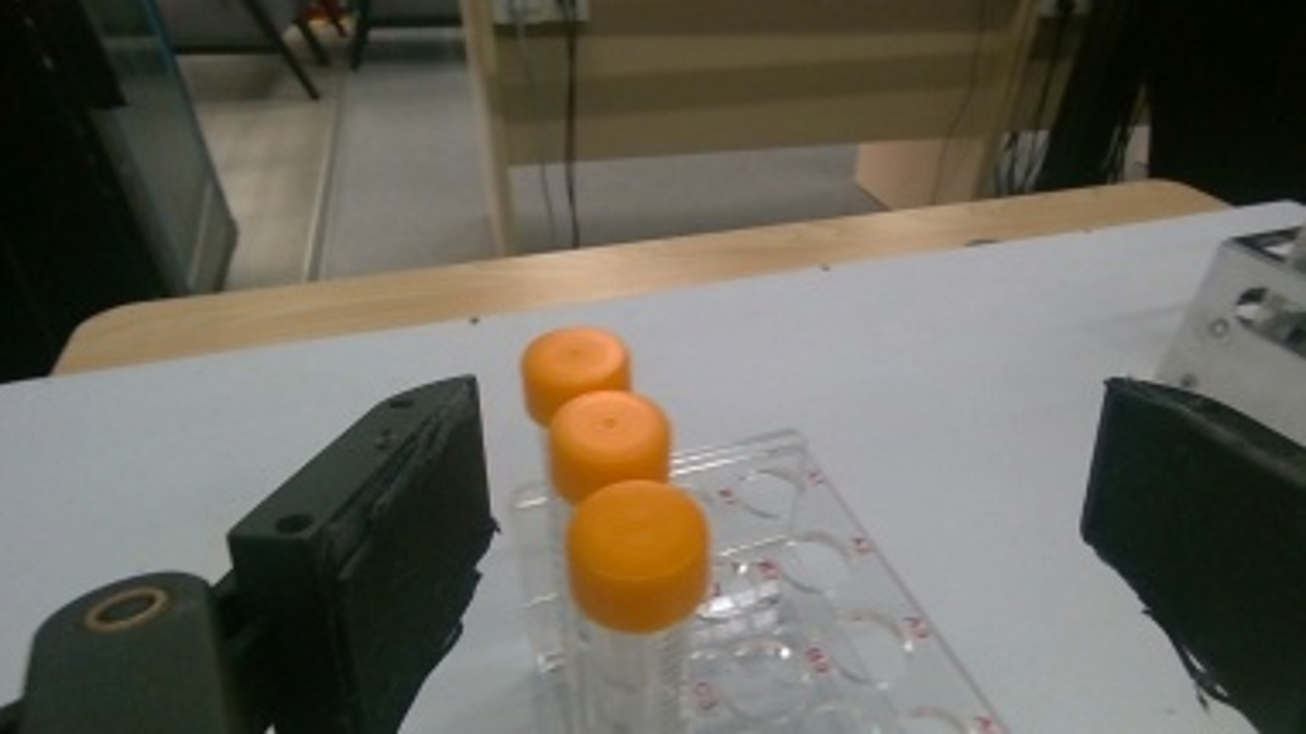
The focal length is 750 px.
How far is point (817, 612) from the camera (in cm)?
16.1
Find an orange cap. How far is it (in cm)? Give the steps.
Pixel: (635, 529)
Edge pixels: (637, 481), (637, 632)
Apparent size = 632 - 481 = 151 px
Real size ~ 2.2 cm
Distance from the camera = focal length * real size / apparent size = 750 * 2.2 / 151 = 10.9 cm
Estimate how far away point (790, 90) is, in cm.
153.3
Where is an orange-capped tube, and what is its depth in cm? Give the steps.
Pixel: (611, 427)
Edge pixels: (549, 456), (669, 427)
Apparent size = sqrt((669 - 549)**2 + (456 - 427)**2) = 123 px
Real size ~ 2.0 cm
Distance from the camera = focal length * real size / apparent size = 750 * 2.0 / 123 = 12.2 cm
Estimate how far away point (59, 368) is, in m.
0.360
